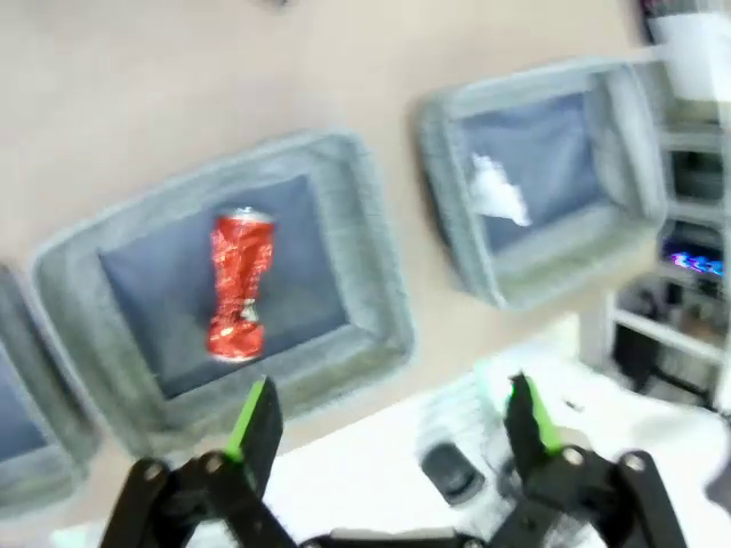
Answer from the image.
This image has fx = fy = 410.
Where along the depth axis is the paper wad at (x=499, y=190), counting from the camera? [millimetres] Approx. 401 mm
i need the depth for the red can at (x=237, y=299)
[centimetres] Approx. 33.6 cm
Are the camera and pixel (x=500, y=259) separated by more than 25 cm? Yes
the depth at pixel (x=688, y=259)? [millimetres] Approx. 1560 mm
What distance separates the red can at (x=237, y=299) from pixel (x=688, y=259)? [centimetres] Approx. 205.0 cm
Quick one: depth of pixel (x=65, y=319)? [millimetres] Approx. 277 mm
